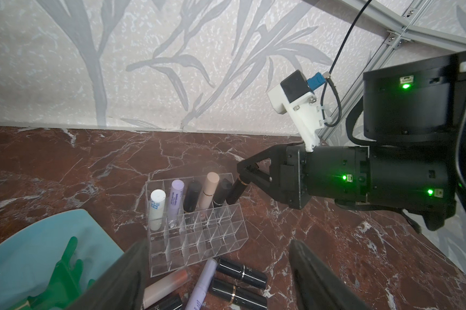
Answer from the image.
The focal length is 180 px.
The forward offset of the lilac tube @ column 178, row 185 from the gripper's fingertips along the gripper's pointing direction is 13.3 centimeters.
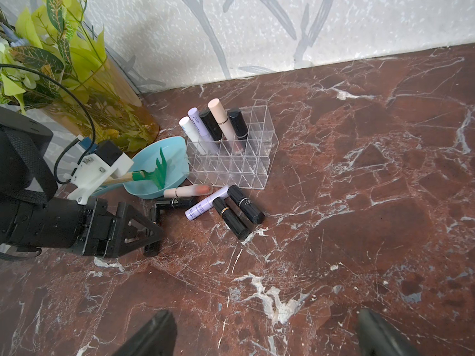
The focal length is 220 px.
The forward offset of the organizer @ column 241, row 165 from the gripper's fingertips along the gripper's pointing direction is 29.0 centimeters.
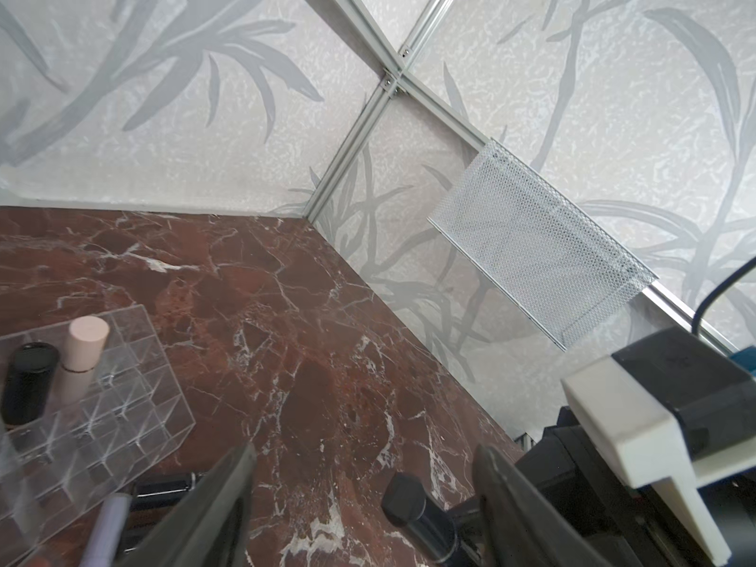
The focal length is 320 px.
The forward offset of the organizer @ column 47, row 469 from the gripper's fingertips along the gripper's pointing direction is 7.3 centimeters.
